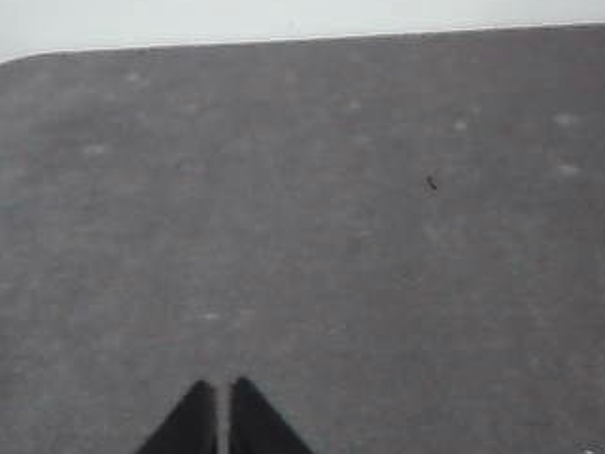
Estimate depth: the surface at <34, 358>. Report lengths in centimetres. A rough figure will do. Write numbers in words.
Thirty-six centimetres
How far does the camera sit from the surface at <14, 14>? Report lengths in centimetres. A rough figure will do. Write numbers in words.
Seventy centimetres
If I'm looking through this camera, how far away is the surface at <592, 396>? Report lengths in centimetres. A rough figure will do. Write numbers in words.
Thirty-three centimetres
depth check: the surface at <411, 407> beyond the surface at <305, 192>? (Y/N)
N
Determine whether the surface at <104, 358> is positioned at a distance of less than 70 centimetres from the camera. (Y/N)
Y
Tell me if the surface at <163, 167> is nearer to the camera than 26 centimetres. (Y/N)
N
